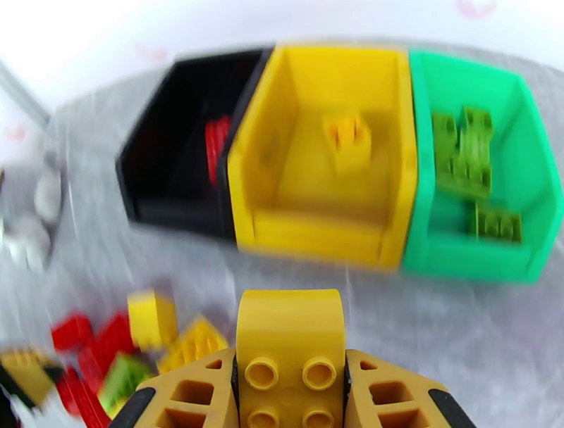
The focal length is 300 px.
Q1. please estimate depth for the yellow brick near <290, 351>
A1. Approx. 7.7 centimeters

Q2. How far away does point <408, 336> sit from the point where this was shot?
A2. Approx. 19.9 centimeters

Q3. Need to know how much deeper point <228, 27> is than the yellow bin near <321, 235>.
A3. Approx. 14.9 centimeters

